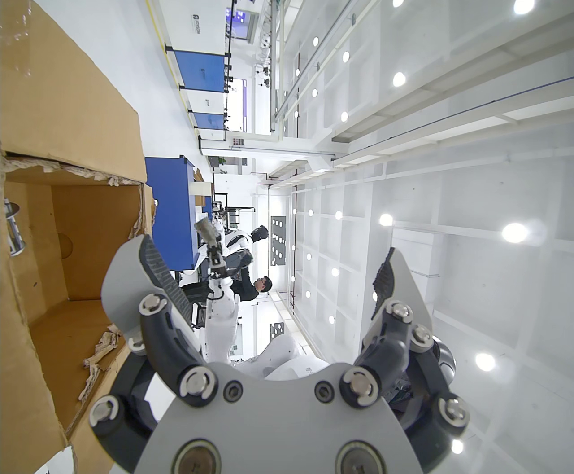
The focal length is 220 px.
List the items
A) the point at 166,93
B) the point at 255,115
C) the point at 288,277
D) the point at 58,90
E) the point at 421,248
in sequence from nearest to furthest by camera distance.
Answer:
the point at 58,90 → the point at 166,93 → the point at 421,248 → the point at 255,115 → the point at 288,277

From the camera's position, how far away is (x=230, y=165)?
8934mm

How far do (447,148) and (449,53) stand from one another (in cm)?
213.1

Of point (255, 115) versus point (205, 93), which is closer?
point (205, 93)

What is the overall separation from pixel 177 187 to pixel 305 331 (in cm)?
1041.0

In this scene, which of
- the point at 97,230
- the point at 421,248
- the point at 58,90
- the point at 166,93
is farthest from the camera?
the point at 421,248

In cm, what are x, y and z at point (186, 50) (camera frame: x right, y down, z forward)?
(-148.5, -305.7, 324.5)

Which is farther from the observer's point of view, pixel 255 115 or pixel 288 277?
pixel 288 277

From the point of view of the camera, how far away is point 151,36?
2592 mm

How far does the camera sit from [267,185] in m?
9.704

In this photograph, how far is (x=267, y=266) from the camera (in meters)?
10.094

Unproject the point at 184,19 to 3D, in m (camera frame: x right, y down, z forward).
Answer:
(-1.298, -3.035, 2.695)

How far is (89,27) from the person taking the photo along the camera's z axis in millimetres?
1375

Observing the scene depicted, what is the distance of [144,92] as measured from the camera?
2539mm

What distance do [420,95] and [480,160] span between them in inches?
83.42

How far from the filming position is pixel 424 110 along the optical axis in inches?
209.70

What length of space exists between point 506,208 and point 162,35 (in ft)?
23.544

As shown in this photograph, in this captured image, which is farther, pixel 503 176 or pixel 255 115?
pixel 255 115

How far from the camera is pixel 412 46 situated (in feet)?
15.390

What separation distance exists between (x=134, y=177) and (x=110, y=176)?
6.6 cm

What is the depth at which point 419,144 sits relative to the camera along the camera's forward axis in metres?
5.405

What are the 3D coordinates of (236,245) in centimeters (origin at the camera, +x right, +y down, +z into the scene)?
(-50.2, 3.3, 256.7)

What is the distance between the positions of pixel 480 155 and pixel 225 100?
5.967 m
